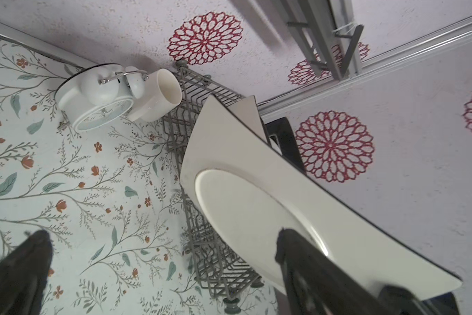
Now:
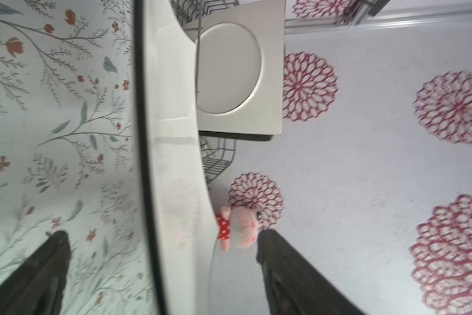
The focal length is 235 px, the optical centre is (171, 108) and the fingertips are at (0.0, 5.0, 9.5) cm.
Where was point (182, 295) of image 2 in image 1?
out of view
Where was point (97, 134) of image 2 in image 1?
[128, 252]
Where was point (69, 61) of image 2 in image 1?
[98, 201]
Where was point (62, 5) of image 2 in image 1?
[88, 165]
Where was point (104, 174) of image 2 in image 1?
[141, 288]
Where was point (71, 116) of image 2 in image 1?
[104, 242]
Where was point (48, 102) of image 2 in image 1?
[86, 236]
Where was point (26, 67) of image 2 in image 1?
[69, 216]
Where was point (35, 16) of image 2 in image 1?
[72, 181]
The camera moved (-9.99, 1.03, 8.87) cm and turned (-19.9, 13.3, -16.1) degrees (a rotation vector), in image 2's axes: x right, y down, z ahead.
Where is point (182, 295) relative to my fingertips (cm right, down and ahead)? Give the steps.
In image 1: out of view, so can't triangulate
Depth by eye ≈ 8.5 cm
Right of the camera ≈ 0.4 cm
Down from the camera ≈ 6.4 cm
Offset = (right, down, depth) - fingertips = (0.4, 6.4, 8.5) - (0.0, 5.0, 9.5) = (0.4, 1.4, -1.0) cm
Between the fingers? yes
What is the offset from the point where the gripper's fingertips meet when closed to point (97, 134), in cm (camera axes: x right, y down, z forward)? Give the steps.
In image 1: (128, 252)
Lens distortion: small
Corrected for the turn = (128, 252) rotated by (19.9, -13.3, 16.1) degrees = (51, 141)
Parallax in x = 51 - 97 = -46 px
Pixels from centre = 51 - 171 = -120 px
Depth = (focal length · move right - pixels from centre · move ahead) / parallax = (235 · (-9.99) - (-120) · 8.87) / (-46) = (-2347.65 - (-1064.4)) / (-46) = -1283.25 / (-46) = 27.9 cm
Right of the camera ≈ -8.9 cm
Down from the camera ≈ 2.9 cm
Offset = (right, down, depth) - fingertips = (-8.9, 2.9, 27.9) - (0.0, 5.0, 9.5) = (-8.9, -2.1, 18.4) cm
Between the fingers? no
